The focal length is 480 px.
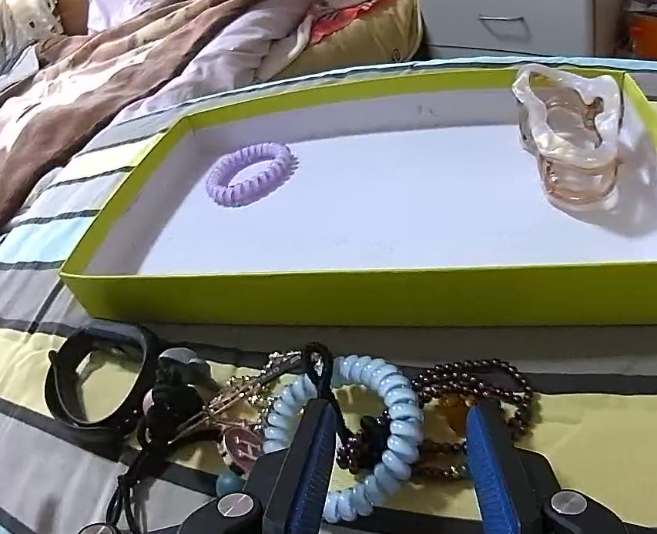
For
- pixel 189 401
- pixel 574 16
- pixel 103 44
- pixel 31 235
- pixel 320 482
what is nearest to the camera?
pixel 320 482

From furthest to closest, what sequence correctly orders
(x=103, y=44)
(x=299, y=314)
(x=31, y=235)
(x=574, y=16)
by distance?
(x=103, y=44) > (x=574, y=16) > (x=31, y=235) > (x=299, y=314)

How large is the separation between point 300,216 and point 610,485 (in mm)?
179

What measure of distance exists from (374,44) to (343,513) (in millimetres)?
963

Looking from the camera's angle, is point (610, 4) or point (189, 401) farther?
point (610, 4)

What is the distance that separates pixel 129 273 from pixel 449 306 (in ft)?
0.57

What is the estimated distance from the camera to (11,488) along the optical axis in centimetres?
16.6

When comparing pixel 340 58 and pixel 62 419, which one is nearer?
pixel 62 419

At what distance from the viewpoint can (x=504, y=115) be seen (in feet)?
0.80

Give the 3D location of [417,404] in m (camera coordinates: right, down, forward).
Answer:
(0.024, 0.038, 0.126)

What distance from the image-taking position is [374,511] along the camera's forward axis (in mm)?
126

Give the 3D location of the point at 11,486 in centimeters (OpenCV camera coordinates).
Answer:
(-15.2, 9.6, 16.7)

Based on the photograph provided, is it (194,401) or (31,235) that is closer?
(194,401)

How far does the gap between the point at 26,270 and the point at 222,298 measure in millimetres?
216

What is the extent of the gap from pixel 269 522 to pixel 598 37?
39.96 inches

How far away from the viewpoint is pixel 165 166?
0.29m

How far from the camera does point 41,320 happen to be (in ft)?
0.80

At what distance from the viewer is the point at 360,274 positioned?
0.15 m

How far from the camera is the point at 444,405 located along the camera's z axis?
13.8 centimetres

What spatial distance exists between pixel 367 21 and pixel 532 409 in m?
0.95

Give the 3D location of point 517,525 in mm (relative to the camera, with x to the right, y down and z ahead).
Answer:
(30, 43, 66)

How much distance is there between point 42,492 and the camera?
161mm

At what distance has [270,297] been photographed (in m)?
0.17
